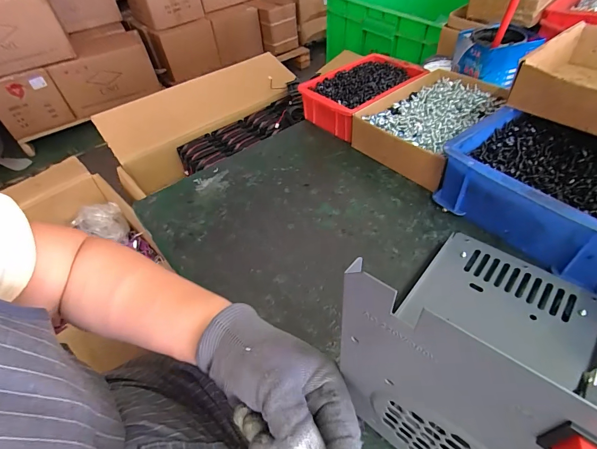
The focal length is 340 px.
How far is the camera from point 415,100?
1.789 feet

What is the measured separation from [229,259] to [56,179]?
0.644 m

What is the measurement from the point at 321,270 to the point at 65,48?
2.143m

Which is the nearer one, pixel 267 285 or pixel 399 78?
pixel 267 285

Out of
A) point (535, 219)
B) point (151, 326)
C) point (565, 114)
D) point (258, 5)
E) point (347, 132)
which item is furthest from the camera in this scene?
point (258, 5)

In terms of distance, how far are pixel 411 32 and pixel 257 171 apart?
66.6 centimetres

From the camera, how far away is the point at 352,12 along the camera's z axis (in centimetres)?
95.7

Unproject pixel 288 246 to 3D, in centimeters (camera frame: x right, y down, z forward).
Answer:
(-1.2, 2.6, 40.7)

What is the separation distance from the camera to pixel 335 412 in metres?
0.205

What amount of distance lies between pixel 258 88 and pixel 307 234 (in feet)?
2.165

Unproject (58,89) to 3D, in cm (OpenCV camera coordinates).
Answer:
(-134.3, -75.4, 188.0)

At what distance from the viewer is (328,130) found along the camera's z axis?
569 mm

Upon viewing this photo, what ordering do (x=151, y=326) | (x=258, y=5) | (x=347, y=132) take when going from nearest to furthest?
(x=151, y=326) < (x=347, y=132) < (x=258, y=5)

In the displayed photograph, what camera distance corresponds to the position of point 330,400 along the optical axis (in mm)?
210

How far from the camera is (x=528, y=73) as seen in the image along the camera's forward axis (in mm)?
391

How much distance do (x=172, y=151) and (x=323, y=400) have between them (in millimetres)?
760

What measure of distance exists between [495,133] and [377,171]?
15.4cm

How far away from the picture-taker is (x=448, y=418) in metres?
0.165

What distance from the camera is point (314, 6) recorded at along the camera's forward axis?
2377 millimetres

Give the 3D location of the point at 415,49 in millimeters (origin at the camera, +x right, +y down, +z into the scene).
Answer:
(315, -471, 903)

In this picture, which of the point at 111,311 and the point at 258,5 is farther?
the point at 258,5

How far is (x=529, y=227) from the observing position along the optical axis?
352 mm

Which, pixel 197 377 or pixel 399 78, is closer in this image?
pixel 197 377
